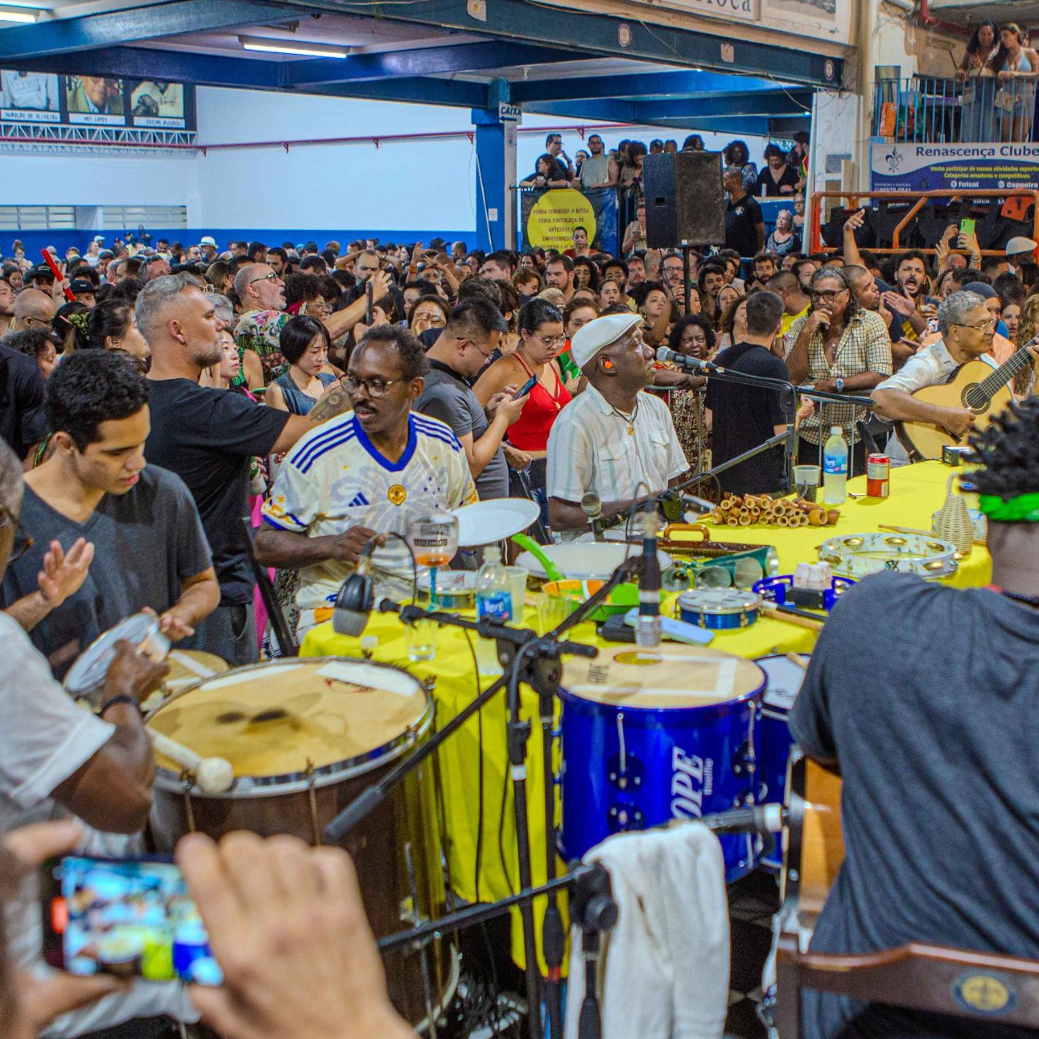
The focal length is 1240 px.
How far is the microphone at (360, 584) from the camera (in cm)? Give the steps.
Edges: (373, 532), (356, 636)
Real size across the view ≈ 25.3 cm
Apparent size = √((373 - 356)² + (636 - 532)²) = 105 px
Depth = focal length × real size / apparent size = 1240 × 25.3 / 105 = 298.8 cm
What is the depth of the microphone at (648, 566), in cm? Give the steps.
Edges: (649, 504), (648, 646)
Real size across the view ≈ 38.6 cm
Apparent size = √((649 - 648)² + (646 - 504)²) = 142 px
Depth = focal length × real size / apparent size = 1240 × 38.6 / 142 = 337.1 cm
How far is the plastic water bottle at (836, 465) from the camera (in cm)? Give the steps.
Edges: (836, 425), (832, 506)
Real size across the view ≈ 38.5 cm
Apparent size = √((836 - 832)² + (506 - 425)²) = 81 px
Depth = focal length × real size / apparent size = 1240 × 38.5 / 81 = 589.4 cm
